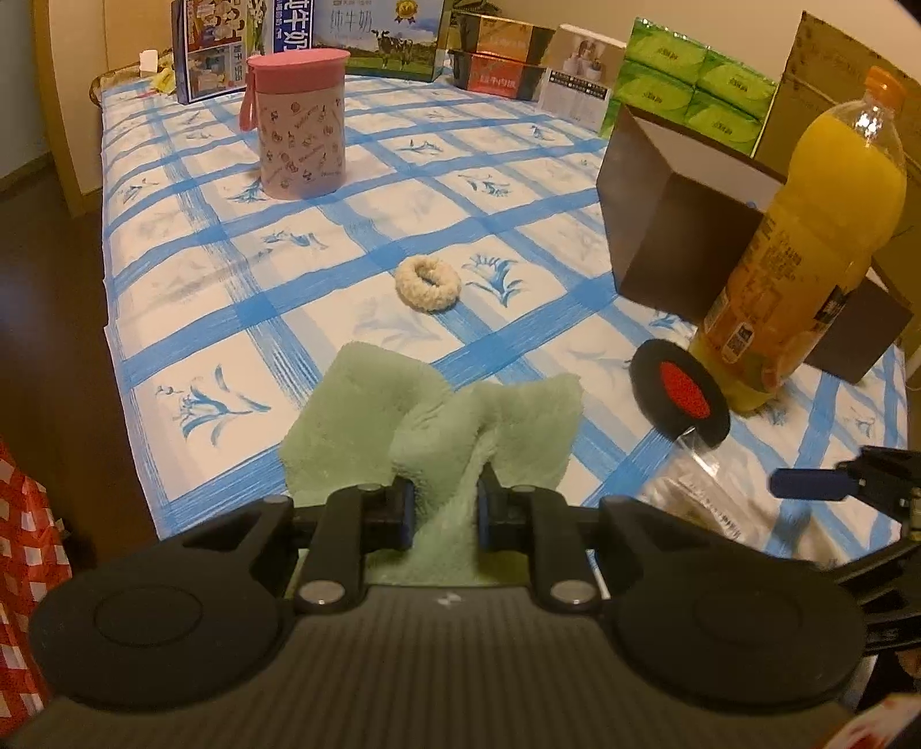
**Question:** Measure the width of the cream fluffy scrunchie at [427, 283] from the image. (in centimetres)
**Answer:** It's about 4.8 cm across.

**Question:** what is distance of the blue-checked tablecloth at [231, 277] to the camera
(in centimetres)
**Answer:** Estimated at 28.4 cm.

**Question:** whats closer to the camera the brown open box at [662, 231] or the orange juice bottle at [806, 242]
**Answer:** The nearer one is the orange juice bottle.

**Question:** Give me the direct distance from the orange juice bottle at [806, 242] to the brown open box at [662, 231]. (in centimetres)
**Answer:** Around 11.6 cm, point to point.

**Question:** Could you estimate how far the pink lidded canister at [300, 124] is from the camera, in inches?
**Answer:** 12.6 in or so.

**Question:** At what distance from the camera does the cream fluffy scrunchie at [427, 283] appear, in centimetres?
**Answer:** The cream fluffy scrunchie at [427, 283] sits about 30.5 cm away.

